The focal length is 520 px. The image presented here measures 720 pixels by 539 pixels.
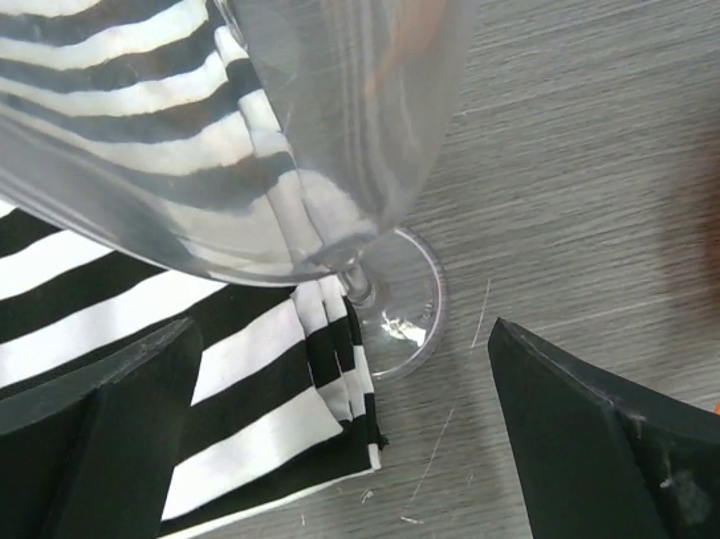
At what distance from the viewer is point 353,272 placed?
0.198m

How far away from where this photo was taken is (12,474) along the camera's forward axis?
6.8 centimetres

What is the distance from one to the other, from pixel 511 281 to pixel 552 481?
0.363 feet

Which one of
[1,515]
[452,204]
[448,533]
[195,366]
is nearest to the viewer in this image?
[1,515]

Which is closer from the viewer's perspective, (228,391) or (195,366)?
(195,366)

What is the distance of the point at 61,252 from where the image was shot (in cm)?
22.3

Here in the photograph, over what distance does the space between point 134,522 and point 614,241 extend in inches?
7.50

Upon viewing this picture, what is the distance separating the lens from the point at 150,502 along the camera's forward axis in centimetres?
11.4

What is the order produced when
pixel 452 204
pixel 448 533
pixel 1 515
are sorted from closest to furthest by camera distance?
pixel 1 515 < pixel 448 533 < pixel 452 204

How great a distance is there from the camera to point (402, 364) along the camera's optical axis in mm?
204

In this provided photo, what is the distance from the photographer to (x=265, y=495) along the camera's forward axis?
0.186 meters

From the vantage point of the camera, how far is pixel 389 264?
0.215 meters

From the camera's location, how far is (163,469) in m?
0.121

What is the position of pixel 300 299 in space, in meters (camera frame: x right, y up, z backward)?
(-0.023, -0.012, -0.198)

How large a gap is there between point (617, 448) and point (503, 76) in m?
0.190

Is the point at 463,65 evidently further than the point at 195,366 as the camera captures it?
Yes

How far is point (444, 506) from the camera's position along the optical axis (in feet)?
0.625

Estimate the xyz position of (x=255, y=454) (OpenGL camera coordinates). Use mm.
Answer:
(-37, -66, -183)

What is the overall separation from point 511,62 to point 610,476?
0.197 m

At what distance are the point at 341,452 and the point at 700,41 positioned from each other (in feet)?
0.748

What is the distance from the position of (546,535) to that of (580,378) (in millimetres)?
37

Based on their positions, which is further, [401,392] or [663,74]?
[663,74]

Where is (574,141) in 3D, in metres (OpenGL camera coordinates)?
(0.091, 0.054, -0.220)
